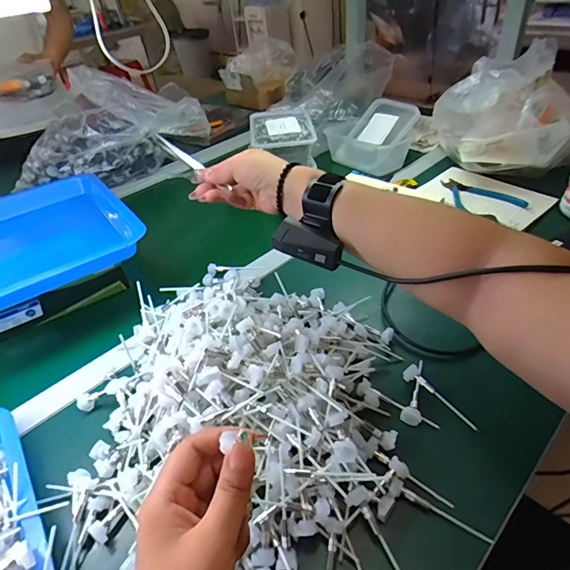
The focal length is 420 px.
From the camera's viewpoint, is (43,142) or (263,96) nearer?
(43,142)

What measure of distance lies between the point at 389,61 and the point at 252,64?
45.0cm

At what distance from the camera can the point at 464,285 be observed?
34.6 cm

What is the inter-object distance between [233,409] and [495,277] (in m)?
0.249

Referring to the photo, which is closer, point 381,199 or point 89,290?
point 381,199

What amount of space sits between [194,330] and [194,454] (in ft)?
0.559

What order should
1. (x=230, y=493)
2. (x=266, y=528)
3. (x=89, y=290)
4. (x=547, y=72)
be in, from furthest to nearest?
1. (x=547, y=72)
2. (x=89, y=290)
3. (x=266, y=528)
4. (x=230, y=493)

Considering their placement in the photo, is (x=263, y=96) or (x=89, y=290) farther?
(x=263, y=96)

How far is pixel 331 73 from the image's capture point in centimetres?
111.3

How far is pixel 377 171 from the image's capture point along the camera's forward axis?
0.865 meters

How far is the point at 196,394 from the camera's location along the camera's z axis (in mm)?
408

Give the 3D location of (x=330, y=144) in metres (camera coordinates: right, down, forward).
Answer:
(0.100, -0.309, 0.907)

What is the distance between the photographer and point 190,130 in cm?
87.5

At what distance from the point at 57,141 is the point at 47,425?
665 mm

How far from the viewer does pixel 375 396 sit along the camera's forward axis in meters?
0.437

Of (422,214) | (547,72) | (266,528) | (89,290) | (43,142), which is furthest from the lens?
(43,142)

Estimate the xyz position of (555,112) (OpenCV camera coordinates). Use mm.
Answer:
(494, -316, 735)

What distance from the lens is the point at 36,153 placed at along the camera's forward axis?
0.896m

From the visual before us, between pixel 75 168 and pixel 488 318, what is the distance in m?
0.840

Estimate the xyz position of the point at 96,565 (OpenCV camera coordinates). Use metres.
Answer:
(-0.158, 0.236, 0.371)

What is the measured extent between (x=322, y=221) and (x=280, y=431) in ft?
0.678

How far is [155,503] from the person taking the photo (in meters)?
0.256

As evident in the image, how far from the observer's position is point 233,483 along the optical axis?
0.260m
